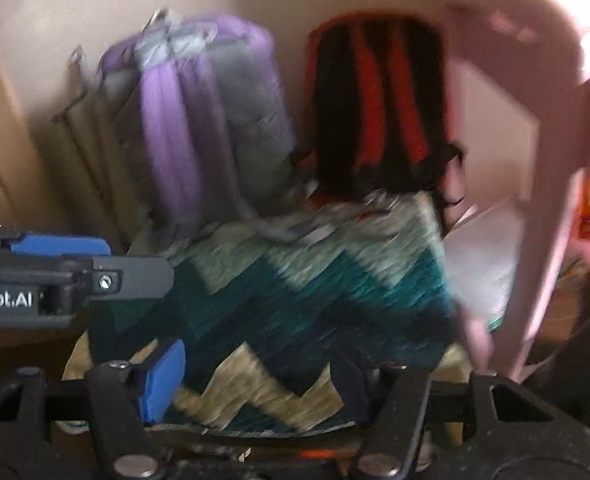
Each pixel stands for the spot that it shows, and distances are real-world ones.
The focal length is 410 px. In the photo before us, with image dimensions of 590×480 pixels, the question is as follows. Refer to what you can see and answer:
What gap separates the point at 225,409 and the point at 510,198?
76.7 centimetres

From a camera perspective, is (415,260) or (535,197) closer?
(535,197)

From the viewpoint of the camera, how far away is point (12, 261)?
4.14 inches

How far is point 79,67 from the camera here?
0.78m

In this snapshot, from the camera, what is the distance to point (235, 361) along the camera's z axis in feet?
1.79

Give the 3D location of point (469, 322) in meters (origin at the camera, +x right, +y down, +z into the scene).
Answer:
(0.302, 0.139, 0.654)

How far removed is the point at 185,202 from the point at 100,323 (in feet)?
0.84

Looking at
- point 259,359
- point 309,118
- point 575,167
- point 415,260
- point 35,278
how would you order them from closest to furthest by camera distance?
point 35,278 < point 575,167 < point 259,359 < point 415,260 < point 309,118

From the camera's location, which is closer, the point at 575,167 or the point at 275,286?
the point at 575,167

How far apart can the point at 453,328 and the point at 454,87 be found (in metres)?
0.43

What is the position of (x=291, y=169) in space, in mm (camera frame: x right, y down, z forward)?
(-6, -127, 741)

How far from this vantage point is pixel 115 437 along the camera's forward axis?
60mm

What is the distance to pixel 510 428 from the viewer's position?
0.207 ft

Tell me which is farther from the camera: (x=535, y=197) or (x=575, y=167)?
(x=535, y=197)

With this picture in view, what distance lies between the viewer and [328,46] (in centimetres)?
68.5

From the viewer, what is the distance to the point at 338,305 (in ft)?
1.98

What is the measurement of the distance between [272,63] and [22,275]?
23.91 inches

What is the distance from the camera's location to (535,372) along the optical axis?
1.278ft

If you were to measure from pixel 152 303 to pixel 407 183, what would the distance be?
1.675 feet

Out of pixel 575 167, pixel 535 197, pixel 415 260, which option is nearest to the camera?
pixel 575 167

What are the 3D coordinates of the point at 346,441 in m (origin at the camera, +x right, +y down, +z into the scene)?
(0.100, 0.368, 0.693)

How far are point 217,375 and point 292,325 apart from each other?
0.423ft

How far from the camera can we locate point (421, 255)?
26.07 inches
